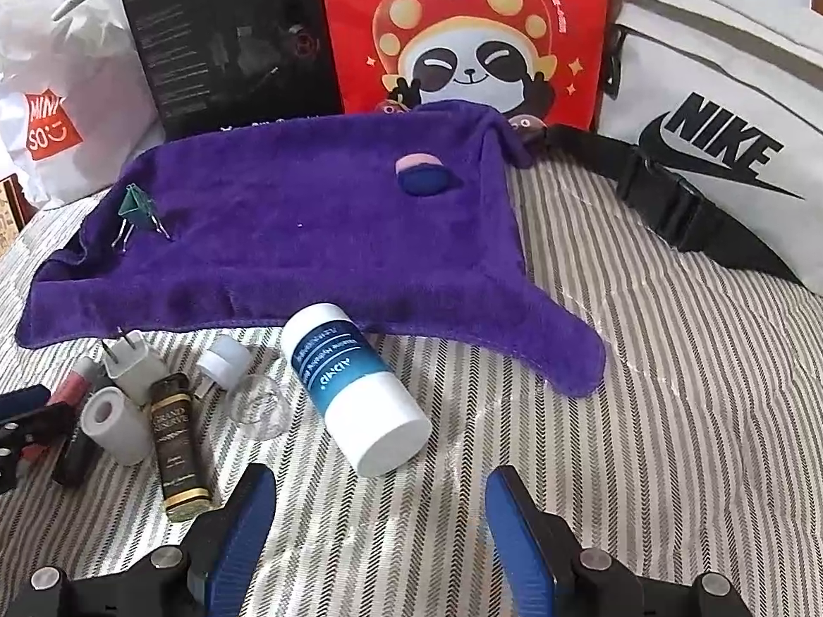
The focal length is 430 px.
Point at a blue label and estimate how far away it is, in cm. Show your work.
Location: (334, 355)
Edges: (302, 382), (366, 340)
Apparent span = sqrt((366 - 302)^2 + (382 - 340)^2) = 77 px
Actual span ≈ 3.2 cm
Distance from the camera = focal length * actual span / apparent span = 430 * 3.2 / 77 = 17.9 cm
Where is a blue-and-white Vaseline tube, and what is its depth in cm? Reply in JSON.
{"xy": [373, 419], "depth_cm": 15.9}
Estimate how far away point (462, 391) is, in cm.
19.8
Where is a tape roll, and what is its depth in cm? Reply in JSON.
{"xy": [115, 422], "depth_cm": 17.3}
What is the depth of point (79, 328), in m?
0.25
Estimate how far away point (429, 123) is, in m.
0.31
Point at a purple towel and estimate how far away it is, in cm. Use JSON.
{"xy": [279, 218], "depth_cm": 29.3}
